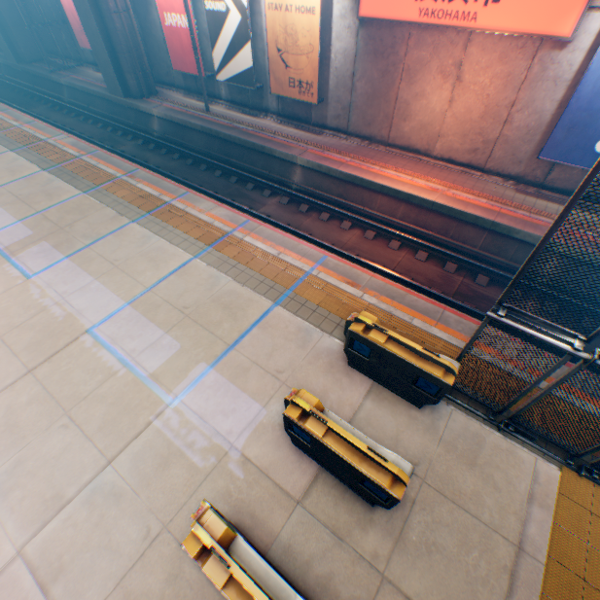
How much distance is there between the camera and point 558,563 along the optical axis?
4.55 metres

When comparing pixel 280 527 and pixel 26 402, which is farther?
pixel 26 402

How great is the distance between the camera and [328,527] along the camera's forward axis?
4.85m

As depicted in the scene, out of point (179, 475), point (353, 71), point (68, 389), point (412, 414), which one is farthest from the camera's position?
point (353, 71)

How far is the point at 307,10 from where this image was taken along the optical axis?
37.8 ft

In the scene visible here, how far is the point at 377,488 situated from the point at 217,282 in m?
6.07

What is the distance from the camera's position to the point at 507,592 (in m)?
4.35

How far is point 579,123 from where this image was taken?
9110 mm

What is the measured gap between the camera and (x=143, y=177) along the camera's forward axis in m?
12.2

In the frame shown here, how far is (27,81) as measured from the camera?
24.1 m

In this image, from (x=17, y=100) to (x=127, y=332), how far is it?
86.6 ft

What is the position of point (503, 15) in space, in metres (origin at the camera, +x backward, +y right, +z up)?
(-9.04, 5.92, 8.29)

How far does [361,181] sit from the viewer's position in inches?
481

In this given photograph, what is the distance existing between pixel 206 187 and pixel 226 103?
6.66 metres

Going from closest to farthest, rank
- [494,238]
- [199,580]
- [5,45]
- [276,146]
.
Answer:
1. [199,580]
2. [494,238]
3. [276,146]
4. [5,45]

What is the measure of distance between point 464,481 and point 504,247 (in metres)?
8.15

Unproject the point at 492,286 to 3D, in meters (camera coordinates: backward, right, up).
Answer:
(-9.94, 6.16, 0.43)

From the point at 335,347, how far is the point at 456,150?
10.0 meters

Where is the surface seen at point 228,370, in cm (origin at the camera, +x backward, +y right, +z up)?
(-664, -153, -152)

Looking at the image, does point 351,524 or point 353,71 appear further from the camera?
point 353,71

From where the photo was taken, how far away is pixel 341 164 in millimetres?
12826

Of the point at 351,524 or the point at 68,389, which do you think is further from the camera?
the point at 68,389

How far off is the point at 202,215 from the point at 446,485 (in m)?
9.81
